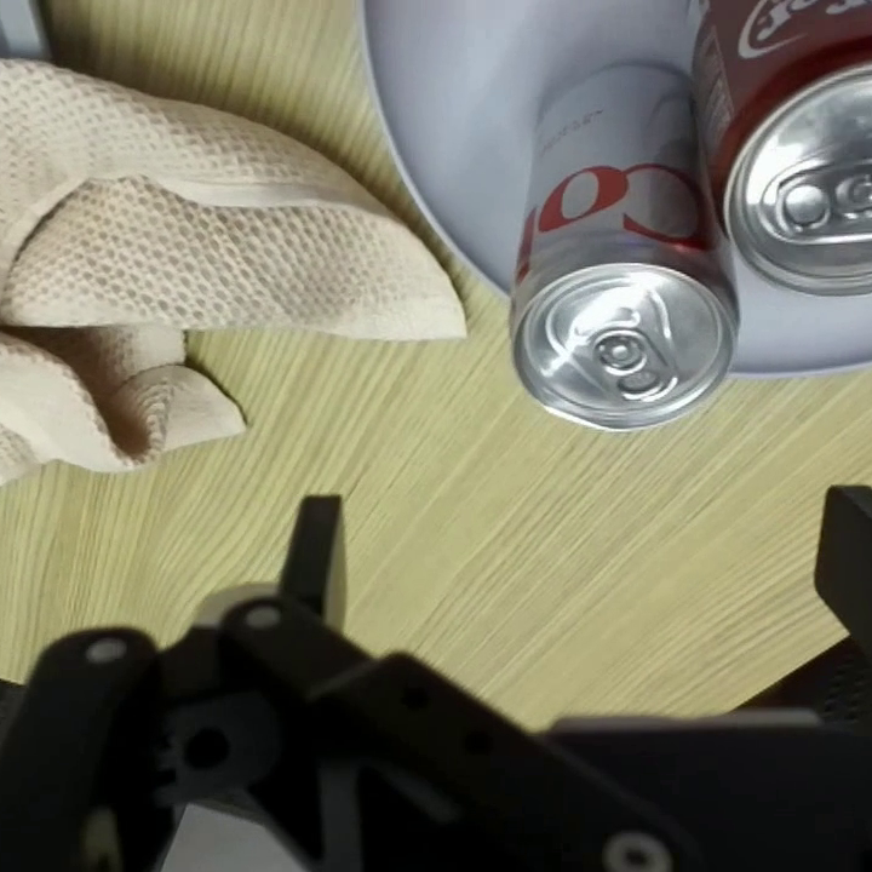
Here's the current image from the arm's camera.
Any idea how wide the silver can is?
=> 48 mm wide.
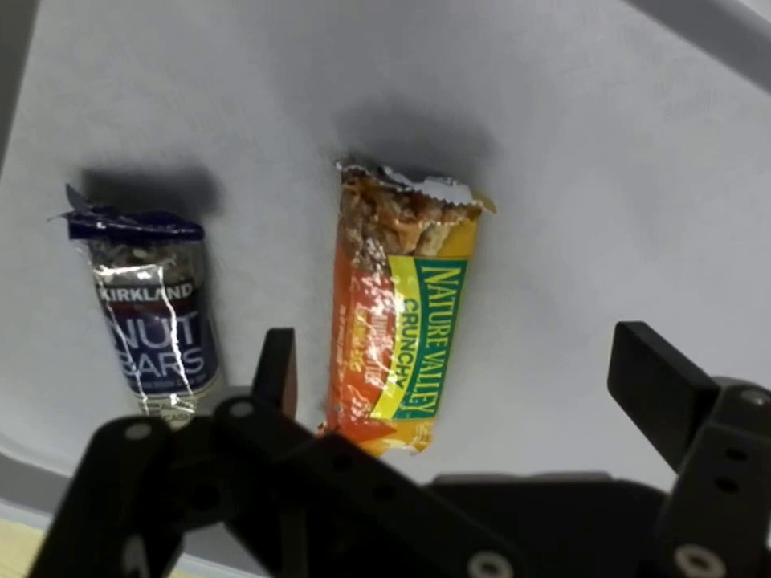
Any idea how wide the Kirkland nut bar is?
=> 35 mm wide.
